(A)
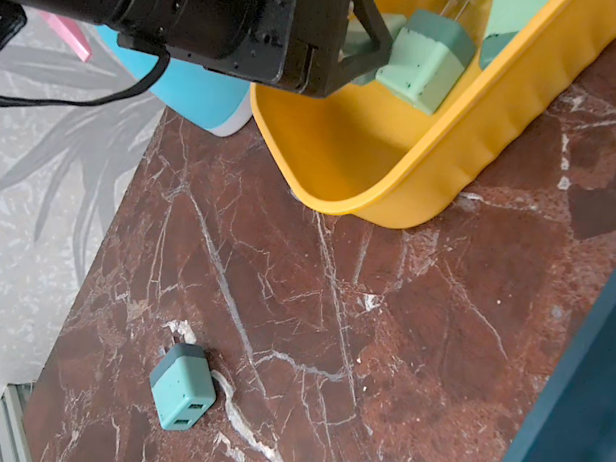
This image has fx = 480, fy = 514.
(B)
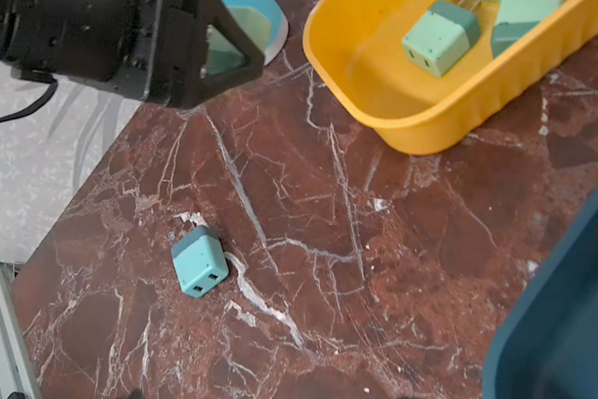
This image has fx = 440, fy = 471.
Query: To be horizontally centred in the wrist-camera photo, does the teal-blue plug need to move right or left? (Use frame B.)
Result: Right.
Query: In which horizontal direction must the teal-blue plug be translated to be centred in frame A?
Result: Right.
